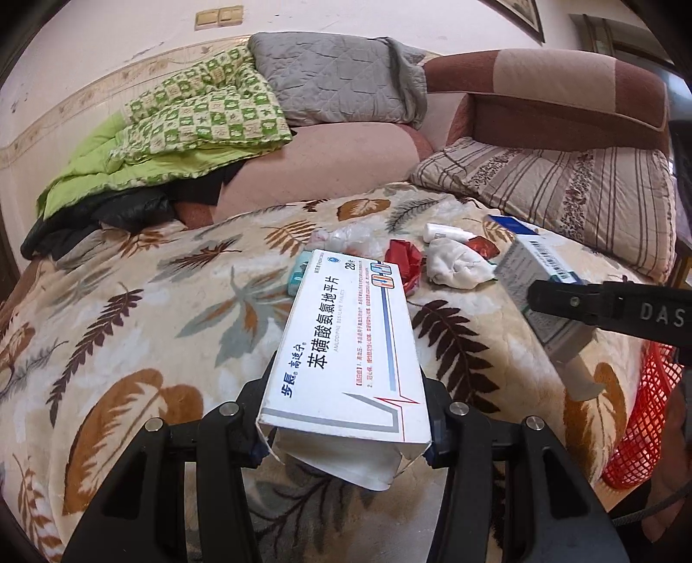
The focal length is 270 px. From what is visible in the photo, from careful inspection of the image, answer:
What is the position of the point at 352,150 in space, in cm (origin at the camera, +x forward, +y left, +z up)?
(66.0, -2.1, 37.5)

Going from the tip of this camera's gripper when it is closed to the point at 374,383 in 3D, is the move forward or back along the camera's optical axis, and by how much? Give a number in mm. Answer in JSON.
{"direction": "back", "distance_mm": 51}

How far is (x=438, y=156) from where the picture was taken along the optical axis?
69.4cm

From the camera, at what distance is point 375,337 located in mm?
98

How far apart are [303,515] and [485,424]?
0.351 feet

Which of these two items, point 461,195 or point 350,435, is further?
point 461,195

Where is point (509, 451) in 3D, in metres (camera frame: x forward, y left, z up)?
(0.060, -0.052, -0.052)

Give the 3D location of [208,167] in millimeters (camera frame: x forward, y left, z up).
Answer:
(512, 315, 279)

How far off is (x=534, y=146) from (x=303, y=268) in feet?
2.639

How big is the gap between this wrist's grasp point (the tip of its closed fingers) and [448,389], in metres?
0.089

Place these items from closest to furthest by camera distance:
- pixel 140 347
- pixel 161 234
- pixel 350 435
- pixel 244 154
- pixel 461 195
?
pixel 350 435 → pixel 140 347 → pixel 161 234 → pixel 244 154 → pixel 461 195

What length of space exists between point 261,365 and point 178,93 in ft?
2.663

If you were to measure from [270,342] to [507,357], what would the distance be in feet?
0.658

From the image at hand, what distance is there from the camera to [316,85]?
0.612 m

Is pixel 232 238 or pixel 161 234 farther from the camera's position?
pixel 161 234

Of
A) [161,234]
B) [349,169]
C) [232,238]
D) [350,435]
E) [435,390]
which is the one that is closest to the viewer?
[350,435]

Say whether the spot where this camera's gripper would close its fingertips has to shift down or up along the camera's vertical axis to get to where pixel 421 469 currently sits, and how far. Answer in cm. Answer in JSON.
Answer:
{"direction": "down", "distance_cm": 6.8}

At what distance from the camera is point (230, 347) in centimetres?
21.1

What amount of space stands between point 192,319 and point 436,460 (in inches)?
10.10

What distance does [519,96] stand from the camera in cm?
51.0

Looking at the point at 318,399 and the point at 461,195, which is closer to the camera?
the point at 318,399

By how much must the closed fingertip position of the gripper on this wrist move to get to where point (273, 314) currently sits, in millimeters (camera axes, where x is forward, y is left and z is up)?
(122, 69, 10)

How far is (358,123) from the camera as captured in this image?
0.724 meters

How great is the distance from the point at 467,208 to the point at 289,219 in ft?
1.152

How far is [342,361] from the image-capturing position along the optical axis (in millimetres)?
86

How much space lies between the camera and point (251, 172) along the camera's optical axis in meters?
0.568

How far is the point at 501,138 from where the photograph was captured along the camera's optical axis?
0.670 m
